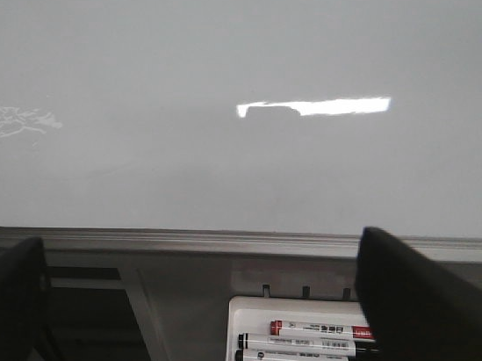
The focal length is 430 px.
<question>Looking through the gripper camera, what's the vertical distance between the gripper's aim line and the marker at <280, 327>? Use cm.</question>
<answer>down by 25.4 centimetres</answer>
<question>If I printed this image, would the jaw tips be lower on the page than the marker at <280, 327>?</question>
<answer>no</answer>
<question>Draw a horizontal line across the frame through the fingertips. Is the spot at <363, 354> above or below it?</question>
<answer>below</answer>
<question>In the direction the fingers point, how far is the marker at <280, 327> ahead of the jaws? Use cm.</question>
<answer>24.6 centimetres</answer>
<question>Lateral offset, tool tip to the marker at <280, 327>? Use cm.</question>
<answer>right by 8.0 centimetres</answer>
